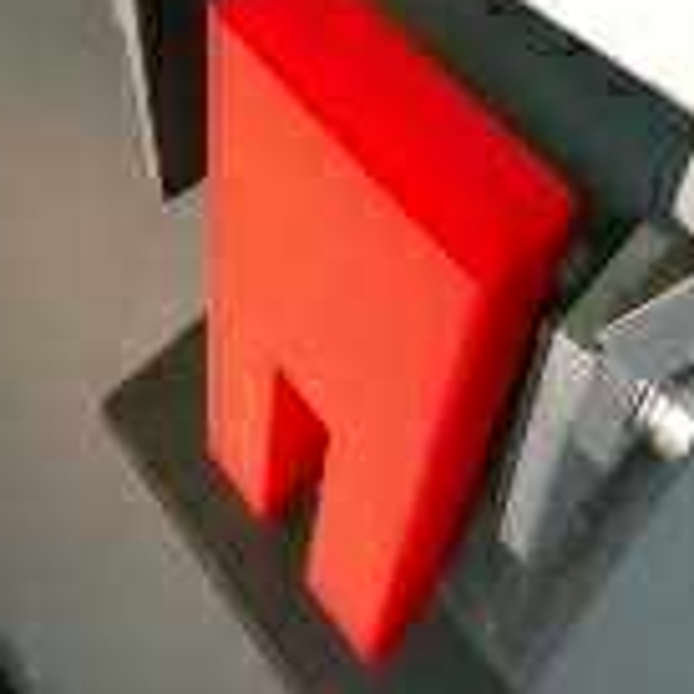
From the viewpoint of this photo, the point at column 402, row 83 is 13.2cm away.
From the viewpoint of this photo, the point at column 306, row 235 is 14.0cm away.
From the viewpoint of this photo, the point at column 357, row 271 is 13.2cm away.
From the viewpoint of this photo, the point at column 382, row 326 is 13.2cm away.
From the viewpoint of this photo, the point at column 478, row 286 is 11.4cm away.
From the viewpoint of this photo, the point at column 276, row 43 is 13.4cm away.
